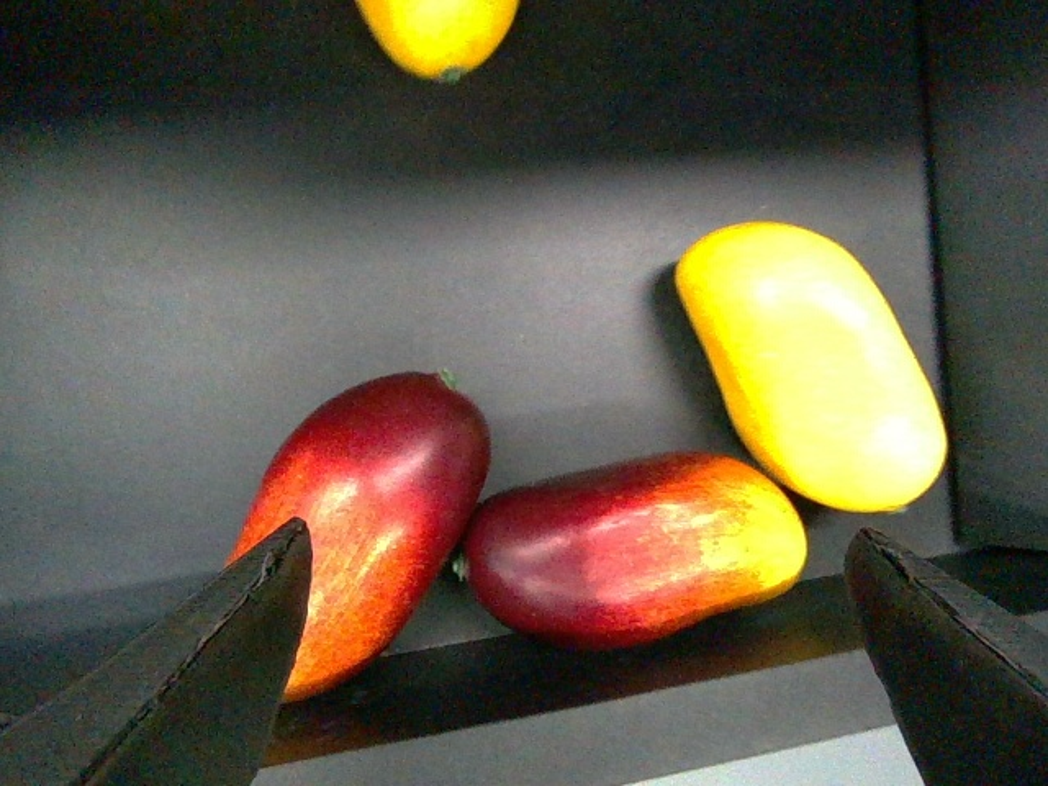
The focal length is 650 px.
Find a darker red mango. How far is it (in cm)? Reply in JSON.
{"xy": [369, 526], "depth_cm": 19.0}
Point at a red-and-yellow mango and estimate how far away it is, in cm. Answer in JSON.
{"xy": [631, 549], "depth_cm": 20.6}
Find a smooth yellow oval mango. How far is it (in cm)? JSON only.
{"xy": [811, 369], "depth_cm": 22.0}
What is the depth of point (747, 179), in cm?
27.2
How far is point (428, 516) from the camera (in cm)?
19.7
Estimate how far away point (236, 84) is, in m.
0.244
